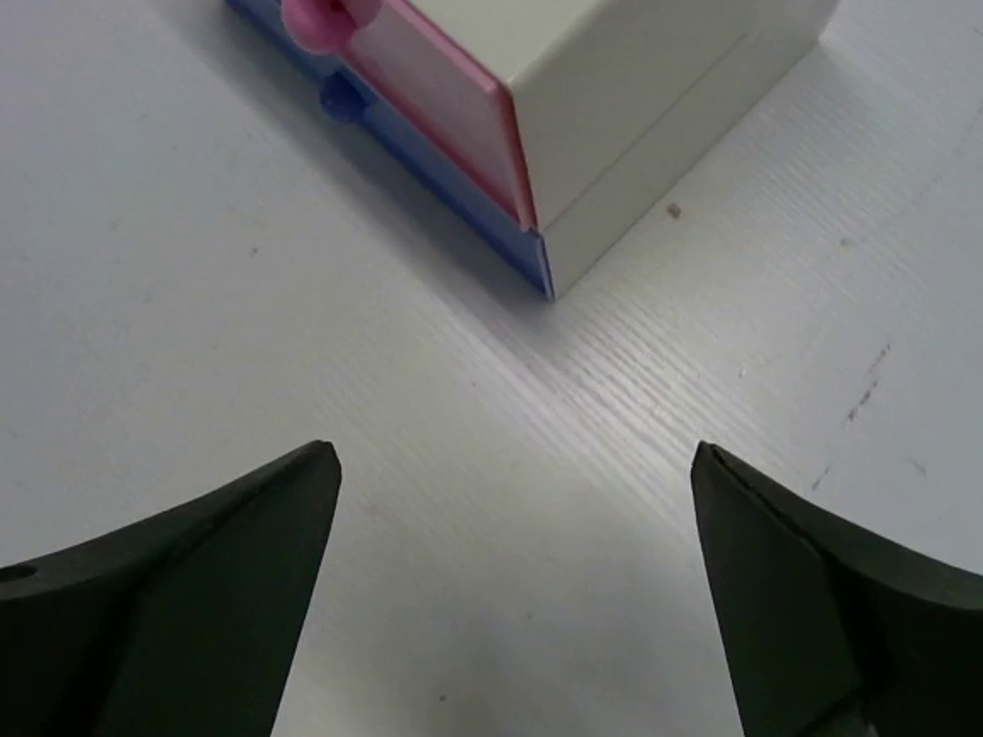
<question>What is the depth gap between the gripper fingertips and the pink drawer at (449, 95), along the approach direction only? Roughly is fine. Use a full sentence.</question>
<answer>Along where the gripper points, the separation between its tips and the pink drawer is 3 inches.</answer>
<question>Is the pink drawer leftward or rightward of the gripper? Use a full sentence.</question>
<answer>In the photo, the pink drawer is found to the left of the gripper.</answer>
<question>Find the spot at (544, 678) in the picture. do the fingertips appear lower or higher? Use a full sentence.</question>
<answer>The fingertips are higher in the picture.</answer>
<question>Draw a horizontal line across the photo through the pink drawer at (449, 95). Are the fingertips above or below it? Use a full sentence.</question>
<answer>The fingertips appear below the pink drawer at (449, 95) in the photo.</answer>
